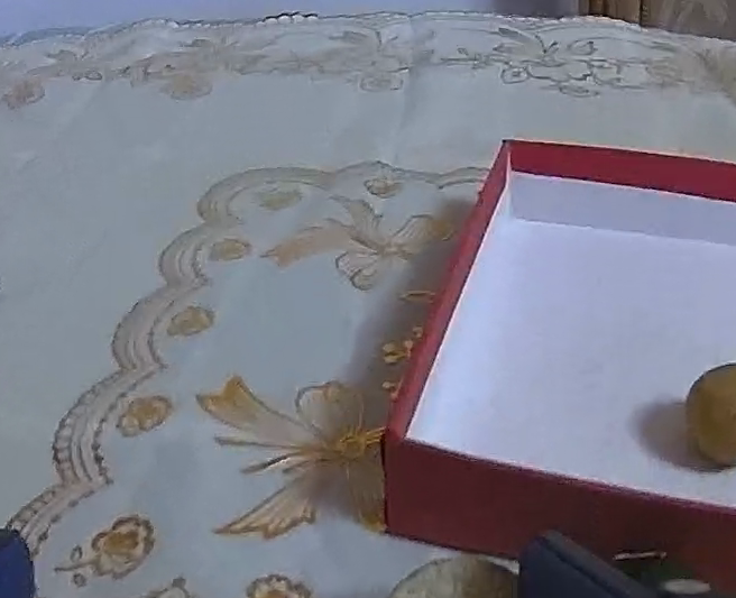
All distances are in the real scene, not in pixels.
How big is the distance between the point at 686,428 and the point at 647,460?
2.0 cm

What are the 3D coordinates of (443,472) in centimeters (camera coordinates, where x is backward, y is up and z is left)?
(-19.1, -4.0, -1.8)

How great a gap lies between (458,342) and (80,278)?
0.16 meters

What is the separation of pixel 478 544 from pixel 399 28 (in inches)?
19.65

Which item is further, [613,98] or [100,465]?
[613,98]

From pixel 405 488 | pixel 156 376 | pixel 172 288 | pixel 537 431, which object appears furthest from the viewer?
pixel 172 288

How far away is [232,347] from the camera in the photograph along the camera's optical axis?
0.28 metres

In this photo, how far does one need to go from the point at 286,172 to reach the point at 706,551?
0.28m

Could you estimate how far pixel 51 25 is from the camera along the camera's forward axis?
35.91 inches

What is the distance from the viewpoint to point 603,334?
0.28m

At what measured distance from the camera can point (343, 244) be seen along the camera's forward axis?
13.32 inches

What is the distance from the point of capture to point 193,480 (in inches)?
8.88

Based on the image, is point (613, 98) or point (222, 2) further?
point (222, 2)

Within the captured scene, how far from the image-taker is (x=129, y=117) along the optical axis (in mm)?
483

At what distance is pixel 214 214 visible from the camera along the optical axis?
369 millimetres

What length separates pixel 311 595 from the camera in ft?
0.64

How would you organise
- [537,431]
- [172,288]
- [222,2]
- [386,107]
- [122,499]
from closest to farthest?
[122,499] → [537,431] → [172,288] → [386,107] → [222,2]

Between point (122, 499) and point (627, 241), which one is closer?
point (122, 499)

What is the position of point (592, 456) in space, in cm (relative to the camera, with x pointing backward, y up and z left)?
(-23.1, -4.4, -6.5)

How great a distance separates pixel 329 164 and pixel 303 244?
0.08 m

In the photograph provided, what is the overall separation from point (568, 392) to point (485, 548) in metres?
0.07

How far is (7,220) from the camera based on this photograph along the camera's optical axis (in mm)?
375

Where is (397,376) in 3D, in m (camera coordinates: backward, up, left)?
(-0.267, -0.024, -0.010)
